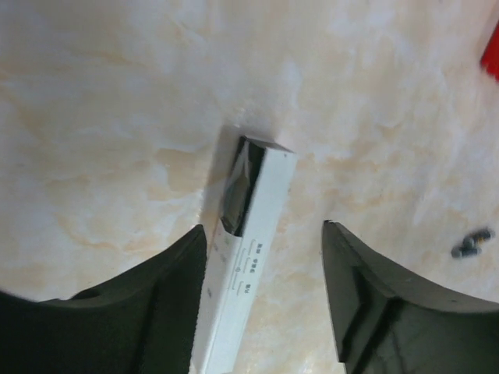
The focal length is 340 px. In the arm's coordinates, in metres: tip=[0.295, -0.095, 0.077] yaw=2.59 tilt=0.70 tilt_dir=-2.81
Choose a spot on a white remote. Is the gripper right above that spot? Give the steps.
White remote: at (256, 234)
Going straight down, the gripper lands at: (233, 199)
Error right in the image ≈ 0.010 m
Error up in the image ≈ -0.021 m
Image right, in the arm's axes = (cos(yaw), sin(yaw)) = (cos(2.59), sin(2.59)) = (-0.852, 0.524)
Image up, in the arm's axes = (-sin(yaw), cos(yaw)) = (-0.524, -0.852)
Move = error right × image right + error up × image up = 0.010 × (-0.852, 0.524) + (-0.021) × (-0.524, -0.852) = (0.002, 0.023) m
New position = tip + move = (0.295, -0.095) + (0.002, 0.023) = (0.297, -0.072) m
Distance to move = √(0.002² + 0.023²) = 0.023 m
Lined up (within 0.02 m)? 0.023 ≥ 0.02, so no
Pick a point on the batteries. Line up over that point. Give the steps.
Batteries: at (473, 242)
Going straight down, the gripper lands at: (233, 199)
Error right in the image ≈ 0.280 m
Error up in the image ≈ -0.110 m
Image right, in the arm's axes = (cos(yaw), sin(yaw)) = (cos(2.59), sin(2.59)) = (-0.852, 0.524)
Image up, in the arm's axes = (-sin(yaw), cos(yaw)) = (-0.524, -0.852)
Move = error right × image right + error up × image up = 0.280 × (-0.852, 0.524) + (-0.110) × (-0.524, -0.852) = (-0.181, 0.240) m
New position = tip + move = (0.295, -0.095) + (-0.181, 0.240) = (0.114, 0.145) m
Distance to move = √((-0.181)² + 0.240²) = 0.301 m
Lined up to begin with (within 0.02 m)? 0.301 ≥ 0.02, so no
